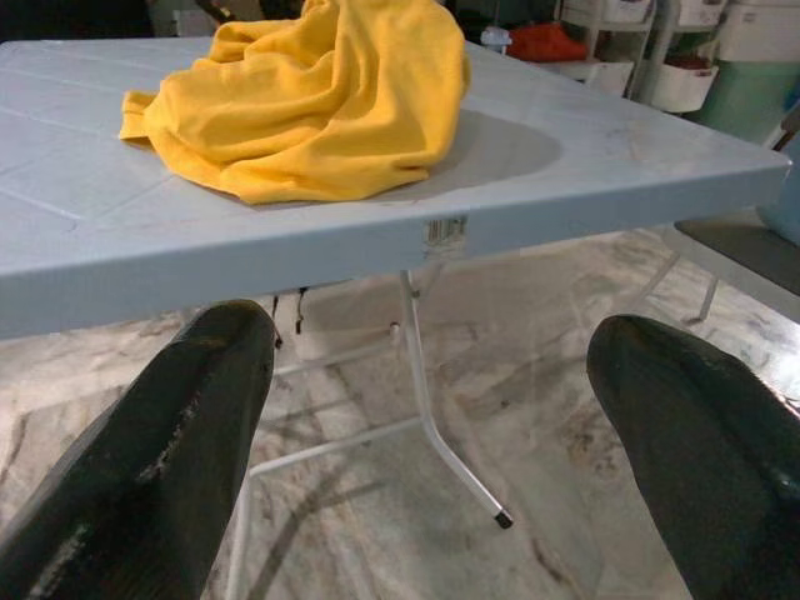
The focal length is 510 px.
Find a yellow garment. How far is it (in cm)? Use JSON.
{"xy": [329, 105], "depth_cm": 35.7}
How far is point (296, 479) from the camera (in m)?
1.045
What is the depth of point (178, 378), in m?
0.068
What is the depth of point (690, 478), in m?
0.072
